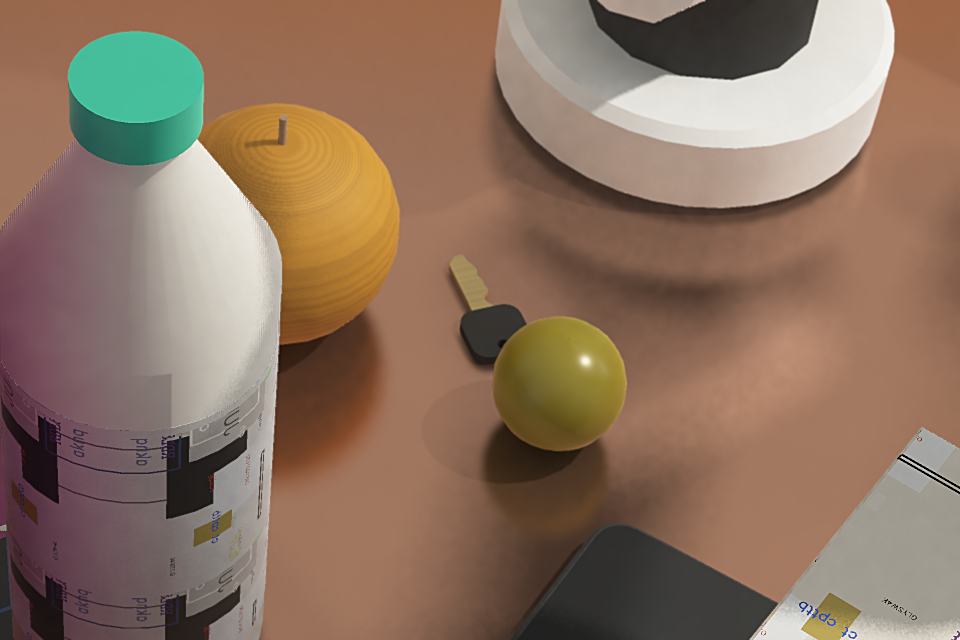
**Report the depth value at point x=289, y=403. Roughly is fine.**
79 cm

**Which object has the greater depth, the ball @ x=559, y=383 or the bottle @ x=137, y=368?**
the ball

**Point x=289, y=403 is how far from the ball @ x=559, y=383? Roughly is fine.**
9 cm

